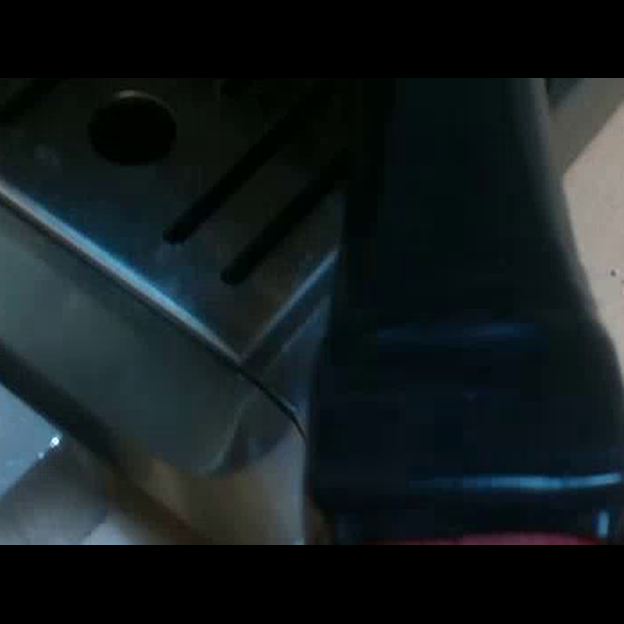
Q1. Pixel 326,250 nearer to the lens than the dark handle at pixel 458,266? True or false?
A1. false

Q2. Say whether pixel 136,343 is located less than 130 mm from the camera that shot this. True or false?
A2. false

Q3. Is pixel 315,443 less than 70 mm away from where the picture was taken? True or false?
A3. false

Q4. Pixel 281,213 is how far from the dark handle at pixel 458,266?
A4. 140 mm

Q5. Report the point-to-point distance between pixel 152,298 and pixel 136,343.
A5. 10 mm

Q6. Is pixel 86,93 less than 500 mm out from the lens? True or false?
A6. true

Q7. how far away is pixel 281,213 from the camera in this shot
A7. 238 mm

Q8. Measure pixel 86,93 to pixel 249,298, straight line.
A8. 65 mm

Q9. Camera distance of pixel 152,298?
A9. 228 mm

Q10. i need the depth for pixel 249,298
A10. 228 mm

